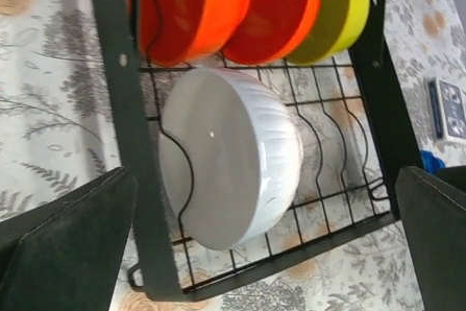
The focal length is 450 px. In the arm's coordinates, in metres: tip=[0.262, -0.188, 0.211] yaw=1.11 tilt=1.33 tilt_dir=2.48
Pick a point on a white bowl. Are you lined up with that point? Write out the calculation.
White bowl: pixel (225, 115)
Where the gripper would land if lowered straight down: (80, 233)
Gap right in the image ≈ 0.045 m
Gap up in the image ≈ 0.062 m
Image right, in the arm's axes = (cos(yaw), sin(yaw)) = (cos(1.11), sin(1.11)) = (0.445, 0.896)
Image up, in the arm's axes = (-sin(yaw), cos(yaw)) = (-0.896, 0.445)
Move = gap right · image right + gap up · image up = 0.045 · (0.445, 0.896) + 0.062 · (-0.896, 0.445) = (-0.036, 0.068) m
Goal = tip + move = (0.262, -0.188) + (-0.036, 0.068) = (0.226, -0.120) m
Length of the move = √((-0.036)² + 0.068²) = 0.077 m
Lined up (within 0.02 m)? 0.077 ≥ 0.02, so no
